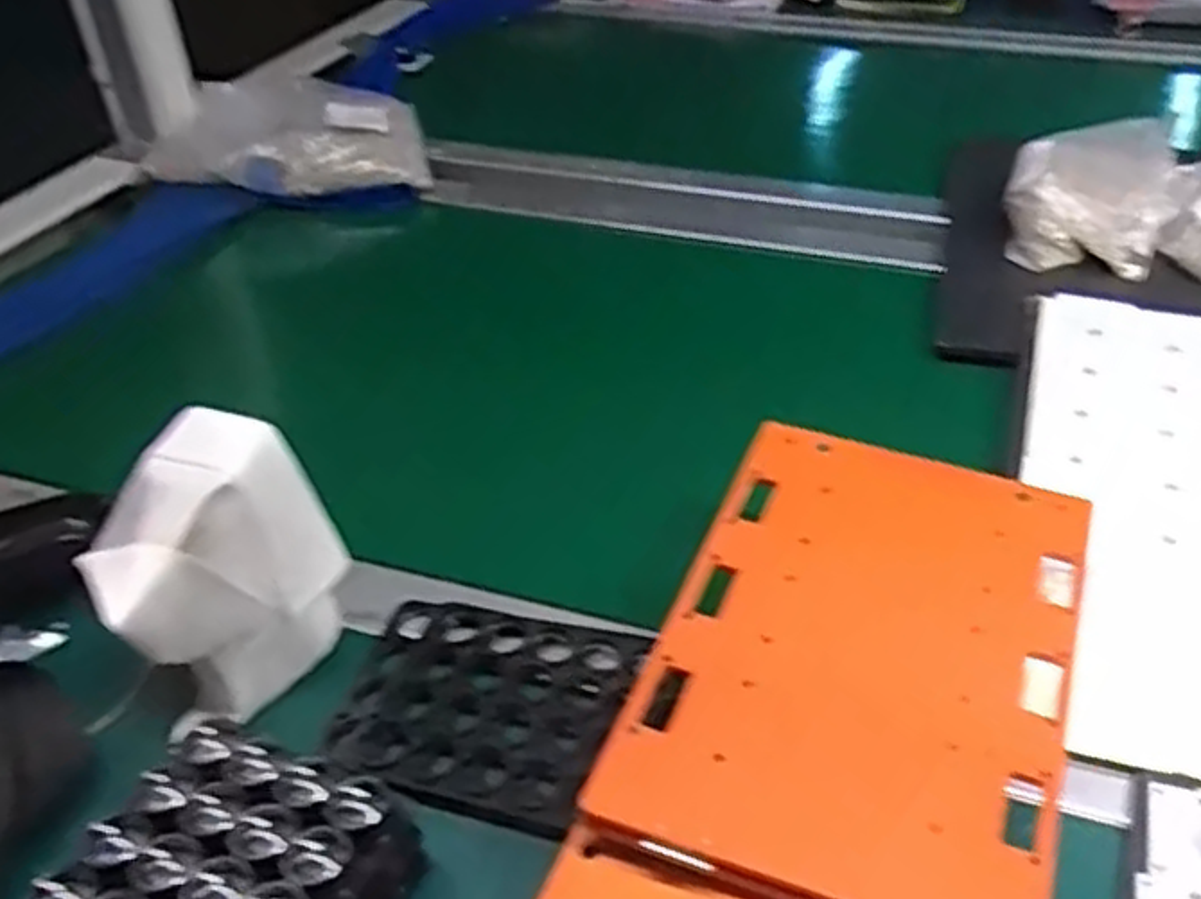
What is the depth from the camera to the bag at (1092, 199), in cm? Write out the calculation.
Edges: (1001, 201), (1181, 201)
Physical size across the view ≈ 13.5 cm
Apparent size = 1181 − 1001 = 180 px
Focal length ≈ 1110 px
Distance from the camera = focal length × physical size ÷ apparent size = 1110 × 13.5 ÷ 180 = 83.2 cm
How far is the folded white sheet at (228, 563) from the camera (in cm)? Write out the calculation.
Edges: (132, 466), (328, 654)
Physical size across the view ≈ 11.9 cm
Apparent size = √((328 − 132)² + (654 − 466)²) = 272 px
Distance from the camera = focal length × physical size ÷ apparent size = 1110 × 11.9 ÷ 272 = 48.6 cm
